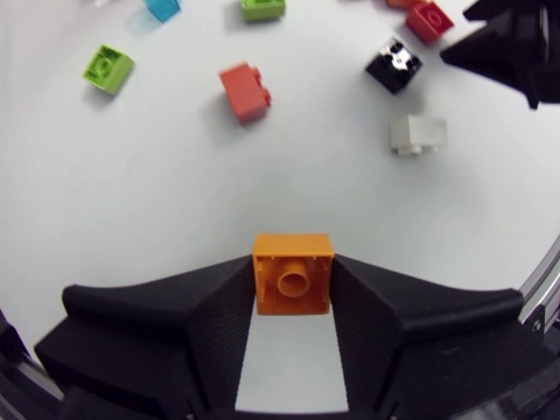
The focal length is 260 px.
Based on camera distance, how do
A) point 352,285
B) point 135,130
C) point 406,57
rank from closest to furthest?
1. point 352,285
2. point 406,57
3. point 135,130

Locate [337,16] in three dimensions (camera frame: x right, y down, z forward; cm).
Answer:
(4.5, -15.4, 16.7)

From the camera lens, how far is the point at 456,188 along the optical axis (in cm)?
18.5

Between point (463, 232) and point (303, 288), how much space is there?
0.17 metres

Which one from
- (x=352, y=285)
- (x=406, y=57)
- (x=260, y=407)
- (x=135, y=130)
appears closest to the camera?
(x=352, y=285)

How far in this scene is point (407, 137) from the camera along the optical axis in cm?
15.1

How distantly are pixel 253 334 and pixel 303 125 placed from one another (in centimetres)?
16.3

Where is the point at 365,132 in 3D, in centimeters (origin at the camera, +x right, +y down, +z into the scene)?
(6.2, -5.6, 17.8)

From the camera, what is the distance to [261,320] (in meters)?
0.19

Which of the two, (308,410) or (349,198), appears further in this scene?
(308,410)

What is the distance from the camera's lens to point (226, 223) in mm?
183

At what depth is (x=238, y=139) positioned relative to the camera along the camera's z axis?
176mm

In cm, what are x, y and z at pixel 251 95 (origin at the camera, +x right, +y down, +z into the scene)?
(-1.7, -6.7, 14.4)

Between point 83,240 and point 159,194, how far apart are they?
0.298 ft

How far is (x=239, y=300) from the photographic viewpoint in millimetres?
81

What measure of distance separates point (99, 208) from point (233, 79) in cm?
14.6

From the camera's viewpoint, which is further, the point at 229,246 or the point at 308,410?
the point at 308,410

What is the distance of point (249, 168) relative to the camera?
0.18 meters

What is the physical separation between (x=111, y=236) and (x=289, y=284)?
0.527ft

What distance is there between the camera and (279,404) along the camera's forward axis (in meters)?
0.20

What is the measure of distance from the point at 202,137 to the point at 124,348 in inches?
6.27

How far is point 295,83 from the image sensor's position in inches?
6.81

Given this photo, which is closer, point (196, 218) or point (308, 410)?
point (196, 218)
